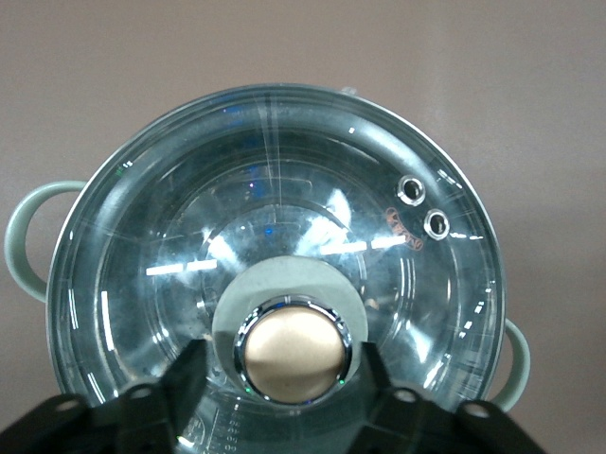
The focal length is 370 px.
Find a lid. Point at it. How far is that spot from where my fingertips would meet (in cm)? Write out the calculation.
Where the fingertips would meet: at (282, 369), depth ≈ 16.4 cm
Lid: at (275, 221), depth ≈ 19.0 cm
Ahead = object depth − fingertip depth = 19.0 − 16.4 = 2.6 cm
Right of the fingertips ≈ -0.6 cm
Down from the fingertips ≈ -6.7 cm
Straight-line distance = √(ahead² + right² + down²) = √(2.6² + (-0.6)² + (-6.7)²) = 7.2 cm
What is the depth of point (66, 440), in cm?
9.6
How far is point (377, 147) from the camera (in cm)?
18.1
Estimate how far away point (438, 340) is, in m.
0.19
